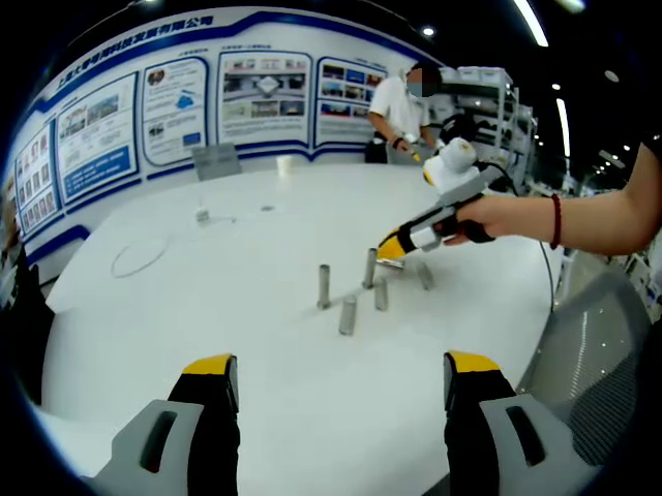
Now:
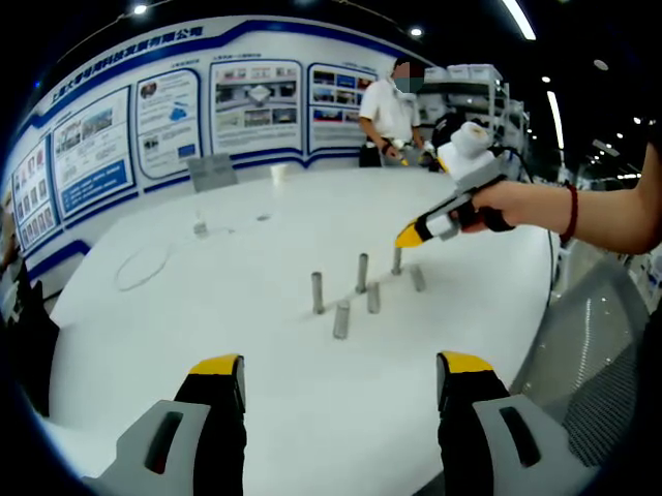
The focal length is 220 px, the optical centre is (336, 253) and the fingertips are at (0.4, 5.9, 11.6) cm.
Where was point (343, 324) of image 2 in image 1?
[349, 320]
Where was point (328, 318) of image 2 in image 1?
[333, 314]
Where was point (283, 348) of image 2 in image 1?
[285, 344]
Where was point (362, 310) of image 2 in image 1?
[369, 306]
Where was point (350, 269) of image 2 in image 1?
[357, 263]
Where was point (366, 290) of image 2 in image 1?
[373, 286]
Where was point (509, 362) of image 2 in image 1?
[513, 364]
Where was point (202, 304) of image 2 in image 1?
[200, 295]
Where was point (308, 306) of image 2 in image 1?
[313, 300]
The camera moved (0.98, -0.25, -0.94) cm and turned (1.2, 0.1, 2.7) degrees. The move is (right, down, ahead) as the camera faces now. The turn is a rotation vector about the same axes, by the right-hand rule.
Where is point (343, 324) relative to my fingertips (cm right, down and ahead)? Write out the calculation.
In image 1: (349, 320)
Lens distortion: small
With the camera's turn undone = (349, 320) rotated by (-1.2, -0.1, -2.7) degrees = (352, 324)
Shift in x = 352 − 343 = 9 px, too small to triangulate
Depth by eye ≈ 25.3 cm
Right of the camera ≈ 0.8 cm
Down from the camera ≈ 8.5 cm
Offset = (right, down, depth) − fingertips = (0.8, 8.5, 25.3) − (0.4, 5.9, 11.6) = (0.4, 2.6, 13.7) cm
Would the fingertips close on that exact spot? no
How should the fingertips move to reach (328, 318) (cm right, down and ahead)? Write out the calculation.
In image 1: (333, 314)
Lens distortion: small
With the camera's turn undone = (333, 314) rotated by (-1.2, -0.1, -2.7) degrees = (336, 319)
Shift in x = 336 − 328 = 8 px, too small to triangulate
Depth by eye ≈ 26.2 cm
Right of the camera ≈ -1.0 cm
Down from the camera ≈ 8.1 cm
Offset = (right, down, depth) − fingertips = (-1.0, 8.1, 26.2) − (0.4, 5.9, 11.6) = (-1.4, 2.2, 14.6) cm
Would the fingertips close on that exact spot? no
